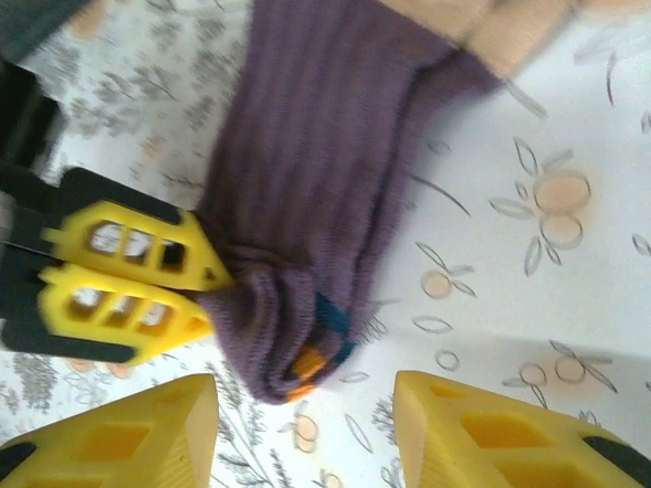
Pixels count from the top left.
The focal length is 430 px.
Lining my fingers up with the purple sock at (x=345, y=80) takes a sideways move of 0.5 inches right.
Only counting the approach direction, the purple sock at (x=345, y=80) is forward of the fingertip plane by 3.0 inches.
On the wrist cam picture, the purple sock at (x=345, y=80) is away from where the fingers aim, vertically, by 2.2 inches up.
